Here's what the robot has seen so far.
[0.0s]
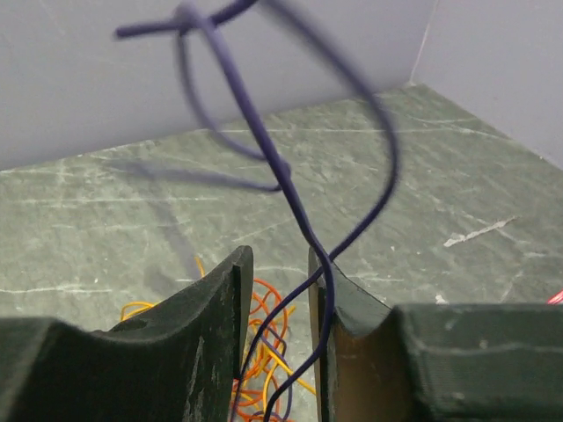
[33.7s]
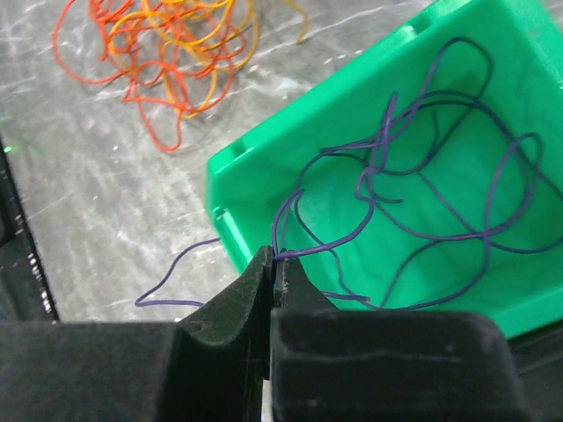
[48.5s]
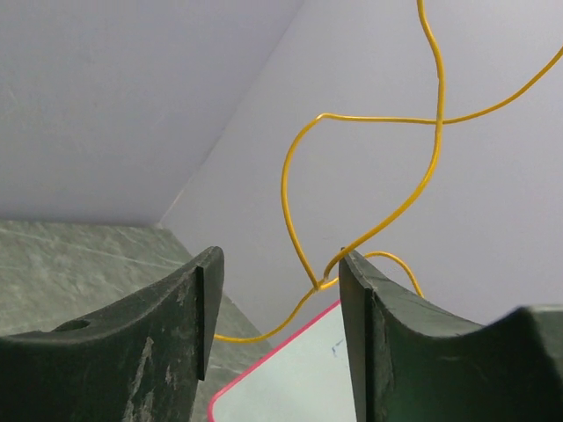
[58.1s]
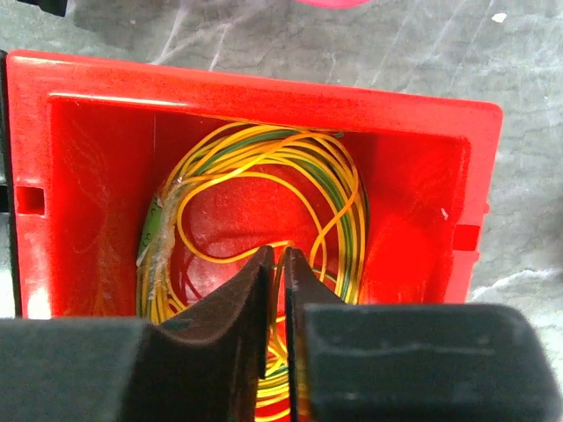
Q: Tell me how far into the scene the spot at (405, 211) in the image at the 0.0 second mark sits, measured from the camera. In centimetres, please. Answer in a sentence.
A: I'd estimate 37.9 cm.
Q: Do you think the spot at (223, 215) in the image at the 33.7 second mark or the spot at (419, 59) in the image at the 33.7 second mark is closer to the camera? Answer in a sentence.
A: The spot at (419, 59) in the image at the 33.7 second mark is nearer the lens.
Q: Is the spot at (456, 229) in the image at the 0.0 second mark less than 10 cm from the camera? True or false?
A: false
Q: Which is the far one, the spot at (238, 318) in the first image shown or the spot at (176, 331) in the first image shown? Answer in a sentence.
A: My answer is the spot at (238, 318) in the first image shown.
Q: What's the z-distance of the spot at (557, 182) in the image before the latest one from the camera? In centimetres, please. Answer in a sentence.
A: It's 50.2 cm away.
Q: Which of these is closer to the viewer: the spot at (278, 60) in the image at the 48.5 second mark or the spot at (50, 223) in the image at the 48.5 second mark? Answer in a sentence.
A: The spot at (50, 223) in the image at the 48.5 second mark is the nearer one.
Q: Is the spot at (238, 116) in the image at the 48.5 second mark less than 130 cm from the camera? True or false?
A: true
